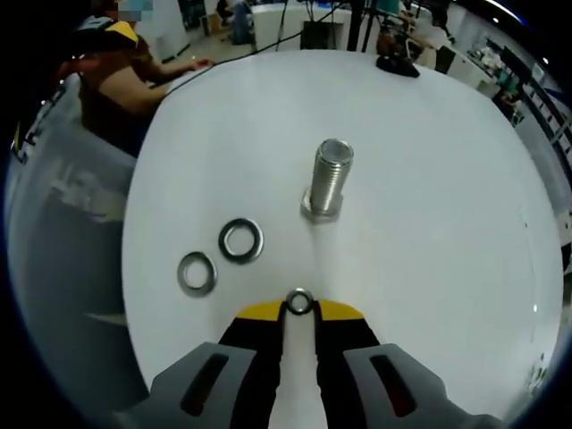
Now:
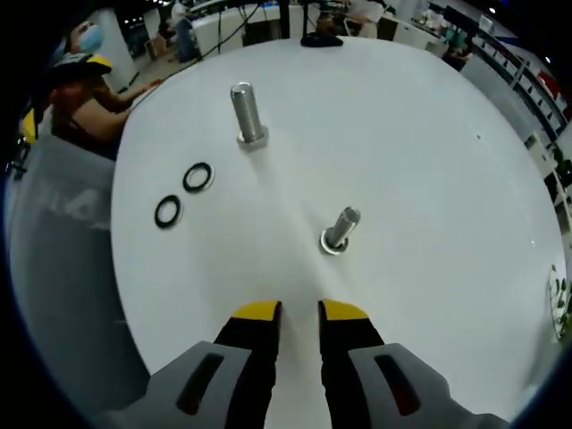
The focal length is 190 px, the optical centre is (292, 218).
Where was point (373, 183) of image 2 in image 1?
[431, 295]
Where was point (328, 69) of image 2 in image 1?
[408, 111]
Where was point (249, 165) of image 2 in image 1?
[310, 247]
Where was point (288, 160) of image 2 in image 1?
[357, 251]
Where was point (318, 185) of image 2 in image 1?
[382, 293]
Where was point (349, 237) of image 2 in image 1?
hidden
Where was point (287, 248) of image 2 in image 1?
hidden
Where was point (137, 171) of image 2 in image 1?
[159, 191]
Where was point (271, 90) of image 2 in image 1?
[345, 127]
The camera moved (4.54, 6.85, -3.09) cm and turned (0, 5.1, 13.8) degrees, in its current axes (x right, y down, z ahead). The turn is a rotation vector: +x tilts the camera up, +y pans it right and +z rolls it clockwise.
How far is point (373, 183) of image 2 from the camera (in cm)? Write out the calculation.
In image 1: (431, 295)
Lens distortion: too large to triangulate
Depth ≈ 16.1 cm
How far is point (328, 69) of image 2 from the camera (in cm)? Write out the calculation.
In image 1: (408, 111)
Lens distortion: too large to triangulate
Depth ≈ 25.0 cm
